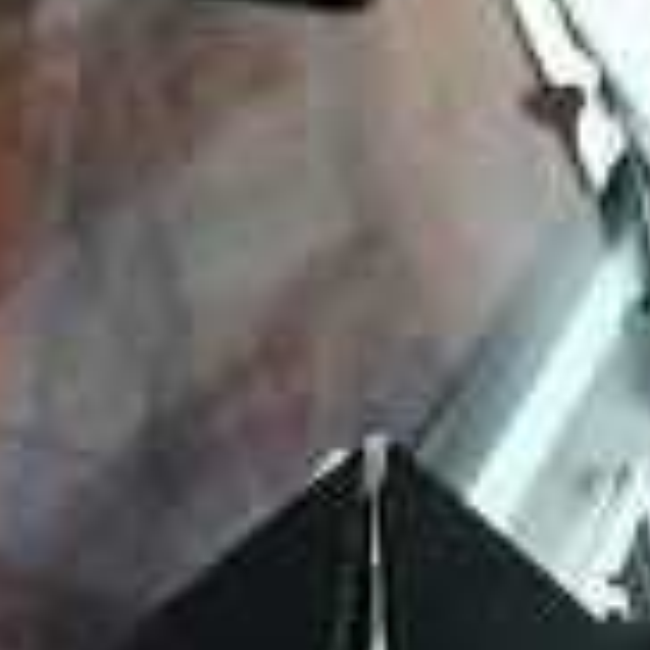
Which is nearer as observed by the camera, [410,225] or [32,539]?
[32,539]

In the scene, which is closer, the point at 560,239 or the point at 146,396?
the point at 146,396

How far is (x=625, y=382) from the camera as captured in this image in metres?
1.039

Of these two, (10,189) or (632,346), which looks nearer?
(10,189)

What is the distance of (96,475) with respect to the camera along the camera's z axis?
22.63 inches

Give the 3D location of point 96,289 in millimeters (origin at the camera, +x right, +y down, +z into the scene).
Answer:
(-78, -12, 586)

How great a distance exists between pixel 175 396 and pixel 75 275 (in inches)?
2.69

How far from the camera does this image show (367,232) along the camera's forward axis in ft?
2.540

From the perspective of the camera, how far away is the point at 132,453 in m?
0.594

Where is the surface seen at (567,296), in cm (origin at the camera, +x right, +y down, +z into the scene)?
(13.8, -1.6, 97.4)

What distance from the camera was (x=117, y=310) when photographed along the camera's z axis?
1.960 feet

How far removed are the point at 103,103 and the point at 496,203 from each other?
0.347m

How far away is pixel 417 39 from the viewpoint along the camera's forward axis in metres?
0.842

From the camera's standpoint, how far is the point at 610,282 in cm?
103.8

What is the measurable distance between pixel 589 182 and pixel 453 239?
0.200 m

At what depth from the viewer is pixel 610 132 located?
1048 millimetres

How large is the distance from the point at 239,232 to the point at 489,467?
0.738 feet

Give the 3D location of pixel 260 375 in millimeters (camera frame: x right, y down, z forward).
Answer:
(-25, 20, 677)

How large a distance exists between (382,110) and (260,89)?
11.0cm

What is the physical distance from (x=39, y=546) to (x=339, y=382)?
0.703 feet

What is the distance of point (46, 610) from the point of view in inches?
21.45
